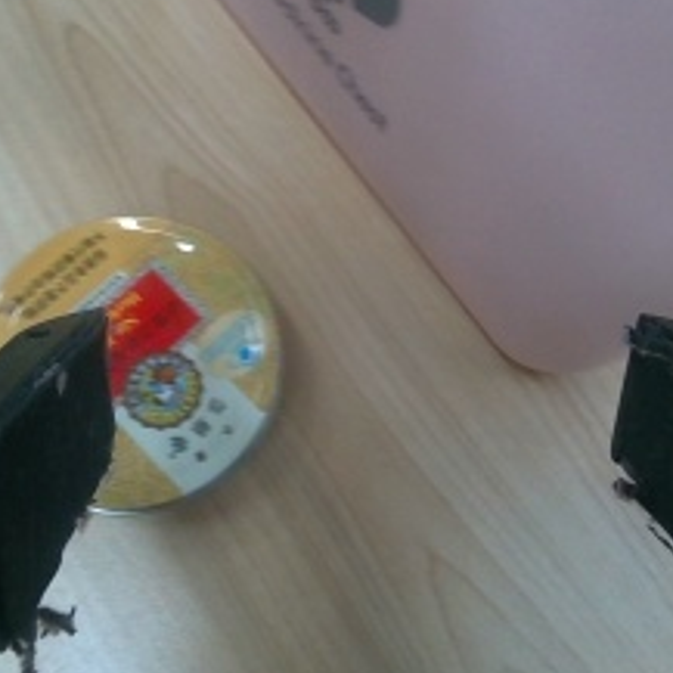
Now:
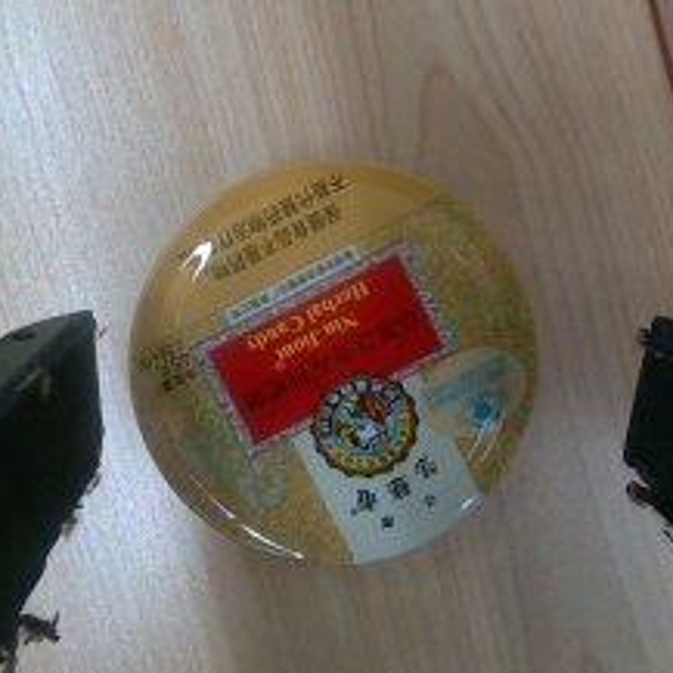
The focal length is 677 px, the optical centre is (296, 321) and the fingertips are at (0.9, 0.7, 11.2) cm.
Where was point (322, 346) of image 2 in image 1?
[117, 343]
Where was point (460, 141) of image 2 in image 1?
[197, 206]
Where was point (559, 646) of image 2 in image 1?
[400, 547]
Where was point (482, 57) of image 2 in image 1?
[198, 155]
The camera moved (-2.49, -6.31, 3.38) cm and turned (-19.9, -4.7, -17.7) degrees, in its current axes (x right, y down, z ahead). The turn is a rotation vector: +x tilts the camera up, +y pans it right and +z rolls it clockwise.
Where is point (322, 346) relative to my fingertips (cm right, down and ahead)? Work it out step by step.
Match in image 1: (117, 343)
Lens distortion: small
Corrected for the turn = (117, 343) rotated by (19.9, 4.7, 17.7) degrees = (205, 55)
Shift in y = 55 − 346 = -291 px
Pixels from centre = 55 − 321 = -266 px
Depth = (focal length × move down − pixels from centre × move ahead) / shift = (677 × (-6.31) − (-266) × 3.38) / (-291) = (-4271.87 − (-899.08)) / (-291) = -3372.79 / (-291) = 11.6 cm
Right of the camera = (x − centre x) × depth / focal length = (322 − 296) × 11.6 / 677 = 0.4 cm
Down from the camera = (y − centre y) × depth / focal length = (346 − 321) × 11.6 / 677 = 0.4 cm
From the fingertips = (right, down, depth) − fingertips = (0.4, 0.4, 11.6) − (0.9, 0.7, 11.2) = (-0.5, -0.3, 0.4) cm
Between the fingers? yes
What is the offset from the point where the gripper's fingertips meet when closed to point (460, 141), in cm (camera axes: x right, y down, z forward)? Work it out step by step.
Match in image 1: (197, 206)
Lens distortion: small
Corrected for the turn = (197, 206) rotated by (19.9, 4.7, 17.7) degrees = (327, -78)
Shift in y = -78 − 141 = -219 px
Pixels from centre = -78 − 321 = -399 px
Depth = (focal length × move down − pixels from centre × move ahead) / shift = (677 × (-6.31) − (-399) × 3.38) / (-219) = (-4271.87 − (-1348.62)) / (-219) = -2923.25 / (-219) = 13.3 cm
Right of the camera = (x − centre x) × depth / focal length = (460 − 296) × 13.3 / 677 = 3.2 cm
Down from the camera = (y − centre y) × depth / focal length = (141 − 321) × 13.3 / 677 = -3.5 cm
From the fingertips = (right, down, depth) − fingertips = (3.2, -3.5, 13.3) − (0.9, 0.7, 11.2) = (2.3, -4.2, 2.1) cm
Between the fingers? no
